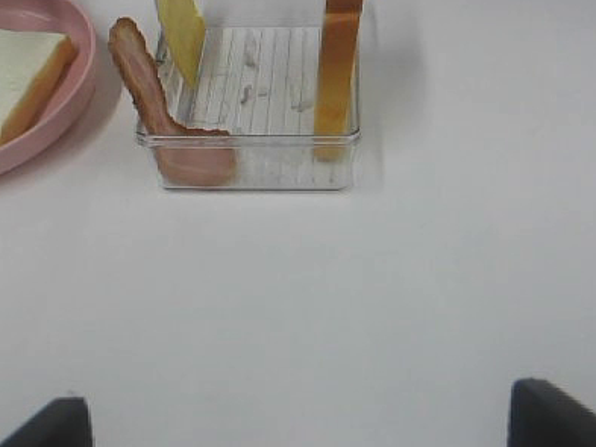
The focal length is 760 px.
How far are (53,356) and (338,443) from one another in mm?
156

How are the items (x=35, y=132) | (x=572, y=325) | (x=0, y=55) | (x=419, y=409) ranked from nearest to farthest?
(x=419, y=409) < (x=572, y=325) < (x=35, y=132) < (x=0, y=55)

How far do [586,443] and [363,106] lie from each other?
439mm

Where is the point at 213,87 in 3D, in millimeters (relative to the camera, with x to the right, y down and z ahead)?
(-60, -96, 538)

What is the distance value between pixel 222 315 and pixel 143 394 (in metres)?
0.060

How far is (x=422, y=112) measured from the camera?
1.686 ft

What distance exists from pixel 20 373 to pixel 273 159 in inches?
7.21

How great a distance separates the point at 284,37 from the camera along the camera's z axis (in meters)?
0.573

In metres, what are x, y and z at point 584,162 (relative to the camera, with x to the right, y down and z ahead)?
(0.179, -0.038, 0.479)

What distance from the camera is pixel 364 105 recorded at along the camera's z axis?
20.54 inches

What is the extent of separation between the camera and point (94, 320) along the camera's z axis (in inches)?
16.16

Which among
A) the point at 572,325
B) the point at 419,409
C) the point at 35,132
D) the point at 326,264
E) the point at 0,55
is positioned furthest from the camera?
the point at 0,55

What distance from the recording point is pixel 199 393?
379 millimetres

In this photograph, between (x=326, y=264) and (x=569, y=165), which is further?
(x=569, y=165)

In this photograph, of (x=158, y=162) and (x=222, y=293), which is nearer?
(x=222, y=293)

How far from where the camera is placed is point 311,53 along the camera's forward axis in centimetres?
56.0

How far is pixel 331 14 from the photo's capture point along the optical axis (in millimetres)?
410

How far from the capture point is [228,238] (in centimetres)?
44.6

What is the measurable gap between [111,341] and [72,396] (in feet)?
0.116

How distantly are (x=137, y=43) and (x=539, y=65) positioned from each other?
28.2 centimetres

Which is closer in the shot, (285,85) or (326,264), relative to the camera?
(326,264)

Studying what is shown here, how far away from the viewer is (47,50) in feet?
1.729

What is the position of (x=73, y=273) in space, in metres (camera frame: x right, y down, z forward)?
(-0.128, 0.029, 0.432)
